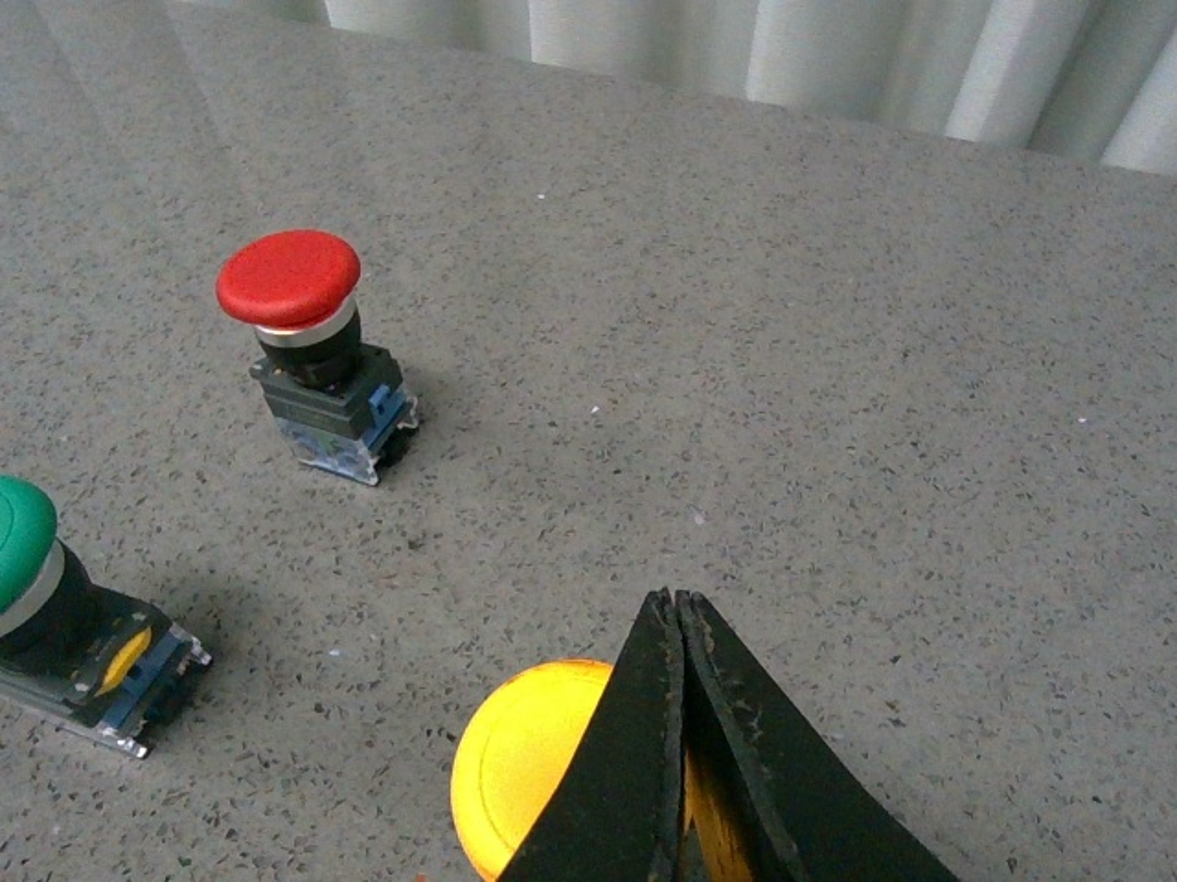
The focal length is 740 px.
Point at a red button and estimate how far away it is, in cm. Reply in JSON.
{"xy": [287, 280], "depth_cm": 19.7}
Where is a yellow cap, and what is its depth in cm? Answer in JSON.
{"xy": [521, 739], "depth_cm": 11.9}
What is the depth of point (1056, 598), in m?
0.219
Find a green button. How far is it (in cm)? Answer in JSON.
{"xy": [26, 509], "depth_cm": 15.1}
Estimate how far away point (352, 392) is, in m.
0.220
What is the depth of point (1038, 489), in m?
0.245
